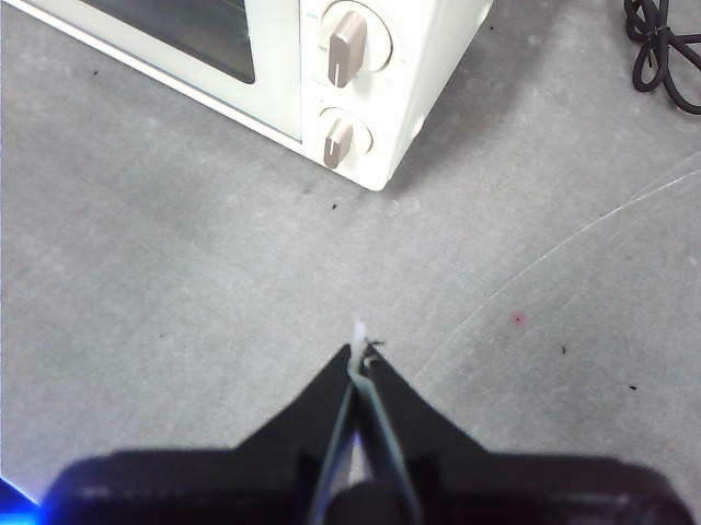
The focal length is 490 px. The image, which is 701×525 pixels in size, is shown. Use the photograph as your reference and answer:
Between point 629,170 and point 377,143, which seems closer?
point 377,143

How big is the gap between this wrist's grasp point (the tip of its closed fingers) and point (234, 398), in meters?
0.21

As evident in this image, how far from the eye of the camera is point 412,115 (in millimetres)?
287

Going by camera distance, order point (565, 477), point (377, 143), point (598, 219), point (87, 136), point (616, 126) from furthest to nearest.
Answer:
point (616, 126)
point (598, 219)
point (87, 136)
point (377, 143)
point (565, 477)

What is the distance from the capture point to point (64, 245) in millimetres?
334

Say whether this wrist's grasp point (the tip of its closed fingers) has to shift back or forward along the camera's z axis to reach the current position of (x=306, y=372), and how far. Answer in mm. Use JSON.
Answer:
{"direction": "forward", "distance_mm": 191}

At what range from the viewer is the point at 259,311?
1.099 feet

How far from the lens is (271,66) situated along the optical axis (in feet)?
0.94

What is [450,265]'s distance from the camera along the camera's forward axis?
14.36 inches

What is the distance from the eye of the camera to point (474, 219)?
38.1cm

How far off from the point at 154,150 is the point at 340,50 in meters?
0.20

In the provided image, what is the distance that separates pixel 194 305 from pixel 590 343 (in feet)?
0.92

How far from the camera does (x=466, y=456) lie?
0.06 m

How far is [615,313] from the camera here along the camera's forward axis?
1.204 ft

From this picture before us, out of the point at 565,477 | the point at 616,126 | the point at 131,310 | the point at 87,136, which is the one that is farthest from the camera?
the point at 616,126

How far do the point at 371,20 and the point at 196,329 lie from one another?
21.7cm

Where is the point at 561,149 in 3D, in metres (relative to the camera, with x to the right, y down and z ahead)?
(0.169, -0.094, 0.415)

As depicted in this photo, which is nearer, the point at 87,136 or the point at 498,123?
the point at 87,136

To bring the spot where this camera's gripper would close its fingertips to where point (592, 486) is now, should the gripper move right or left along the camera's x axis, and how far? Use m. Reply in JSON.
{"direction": "right", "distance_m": 0.025}

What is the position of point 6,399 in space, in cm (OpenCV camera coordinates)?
(-21.2, 8.3, 29.6)

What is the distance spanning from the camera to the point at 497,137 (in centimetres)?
41.2

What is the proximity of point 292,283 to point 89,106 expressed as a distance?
207 mm

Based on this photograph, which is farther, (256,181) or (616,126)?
(616,126)

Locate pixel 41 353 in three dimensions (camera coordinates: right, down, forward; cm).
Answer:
(-19.7, 5.8, 30.8)

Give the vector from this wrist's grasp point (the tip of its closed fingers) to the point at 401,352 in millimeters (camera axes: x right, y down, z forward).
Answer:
(29, 37, 203)

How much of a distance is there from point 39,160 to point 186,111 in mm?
108

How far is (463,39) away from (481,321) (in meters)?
0.19
